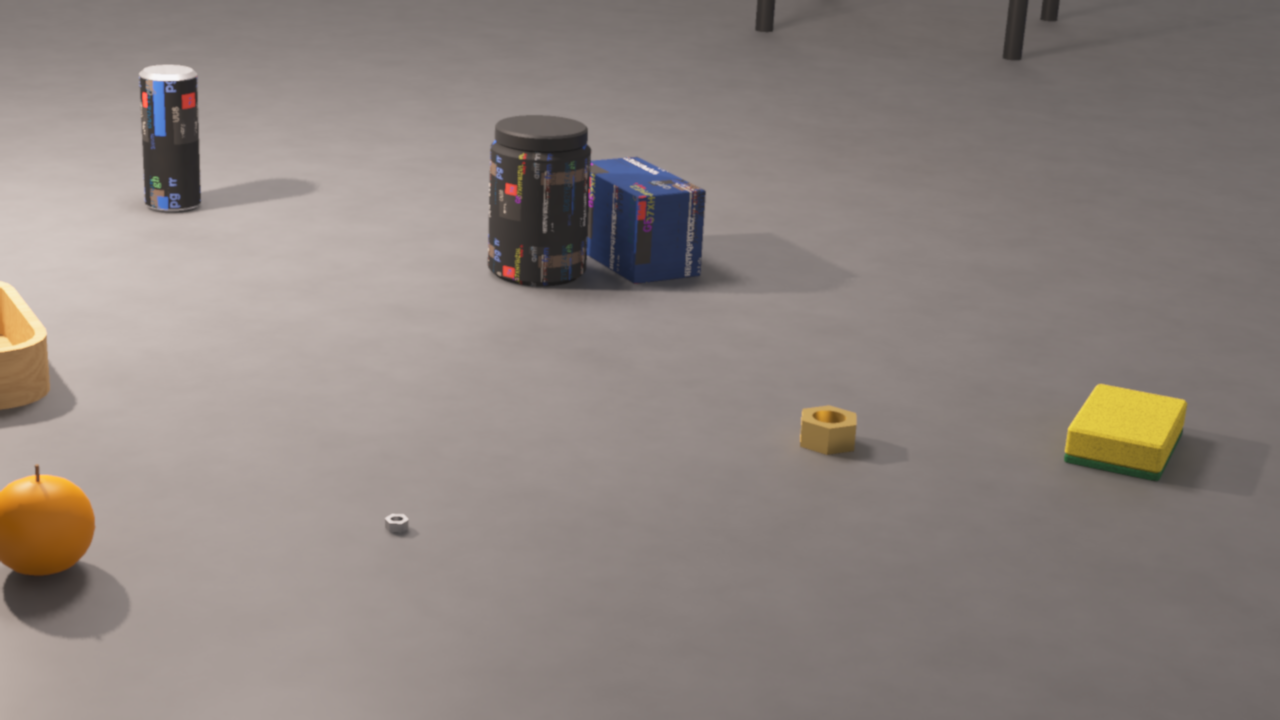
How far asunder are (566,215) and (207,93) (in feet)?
2.720

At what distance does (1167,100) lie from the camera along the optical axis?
2529 mm

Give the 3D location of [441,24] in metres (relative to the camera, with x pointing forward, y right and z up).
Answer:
(2.782, -0.295, 0.499)

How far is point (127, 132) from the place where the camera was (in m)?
2.079

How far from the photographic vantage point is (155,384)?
138.0 cm

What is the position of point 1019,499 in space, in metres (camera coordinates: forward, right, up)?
(1.263, 0.256, -0.094)

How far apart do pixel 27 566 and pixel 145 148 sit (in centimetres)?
78.5

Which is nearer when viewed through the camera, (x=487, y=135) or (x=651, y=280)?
(x=651, y=280)

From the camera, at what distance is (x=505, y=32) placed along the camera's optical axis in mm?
2748

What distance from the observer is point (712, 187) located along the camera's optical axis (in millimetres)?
1985

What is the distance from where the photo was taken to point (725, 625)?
42.35 inches

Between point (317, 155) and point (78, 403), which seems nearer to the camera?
point (78, 403)

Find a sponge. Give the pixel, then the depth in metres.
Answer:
[1126,432], 1.314 metres

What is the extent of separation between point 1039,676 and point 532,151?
732 mm

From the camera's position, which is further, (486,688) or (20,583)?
(20,583)

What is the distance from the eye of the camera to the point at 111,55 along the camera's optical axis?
245.8 cm

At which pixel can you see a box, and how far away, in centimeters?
[644,221], 164.3 centimeters

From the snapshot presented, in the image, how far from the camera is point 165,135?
1.763 metres

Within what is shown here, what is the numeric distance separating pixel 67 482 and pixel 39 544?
0.044 m
